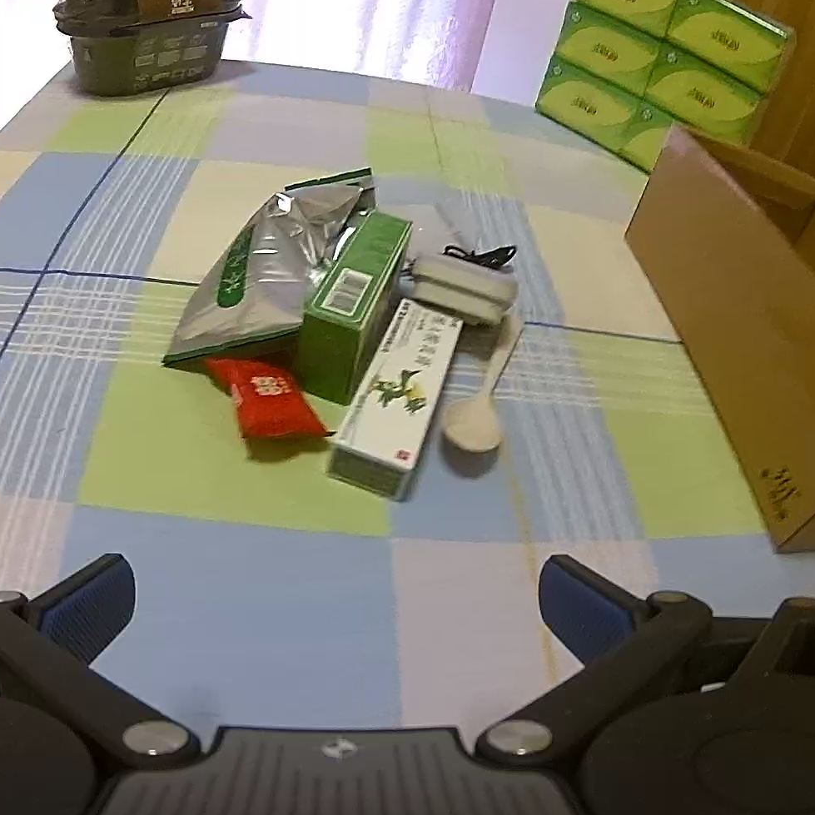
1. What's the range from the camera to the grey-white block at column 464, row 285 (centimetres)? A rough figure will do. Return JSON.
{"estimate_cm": 35}
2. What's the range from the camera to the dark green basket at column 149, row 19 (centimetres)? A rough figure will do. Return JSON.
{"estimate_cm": 50}
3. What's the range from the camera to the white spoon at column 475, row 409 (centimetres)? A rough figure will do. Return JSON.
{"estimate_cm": 34}
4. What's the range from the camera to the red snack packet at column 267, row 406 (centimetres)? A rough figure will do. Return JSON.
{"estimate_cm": 30}
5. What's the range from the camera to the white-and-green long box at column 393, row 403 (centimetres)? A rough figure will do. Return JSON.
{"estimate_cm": 31}
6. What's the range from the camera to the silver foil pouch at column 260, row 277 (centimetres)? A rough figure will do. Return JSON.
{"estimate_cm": 33}
